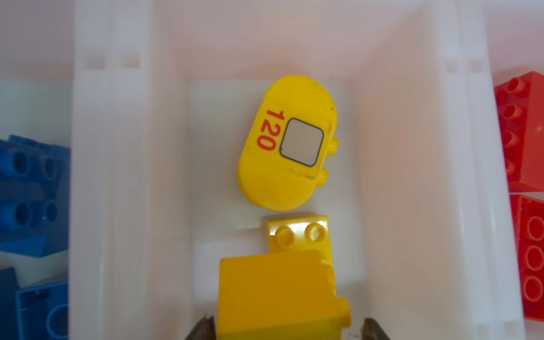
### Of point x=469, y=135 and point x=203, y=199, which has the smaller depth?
Point x=469, y=135

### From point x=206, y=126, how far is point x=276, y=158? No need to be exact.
52 millimeters

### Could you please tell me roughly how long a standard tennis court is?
A standard tennis court is about 23.8 metres (78 feet) long.

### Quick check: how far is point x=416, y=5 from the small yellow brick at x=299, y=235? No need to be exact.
107 millimeters

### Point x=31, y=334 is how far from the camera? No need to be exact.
132 millimeters

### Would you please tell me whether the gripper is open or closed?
Partly open, around a yellow brick

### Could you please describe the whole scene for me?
The camera looks down into a pale, whitish bin that contains yellow toy bricks, including a rounded one marked with a red number and a grey square. Dark gripper tips show at the bottom edge on either side of a yellow brick. Blue bricks are visible to the left of the bin and red bricks to the right.

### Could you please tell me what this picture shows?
The picture looks down into a white bin holding a few yellow toy building bricks, with blue and red bricks in the areas on either side.

